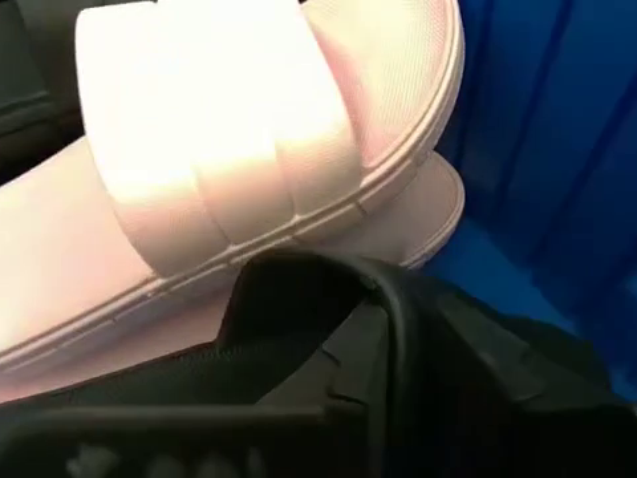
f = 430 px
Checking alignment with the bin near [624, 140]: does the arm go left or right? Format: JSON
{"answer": "right"}
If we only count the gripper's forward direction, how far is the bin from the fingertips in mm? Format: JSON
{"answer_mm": 45}
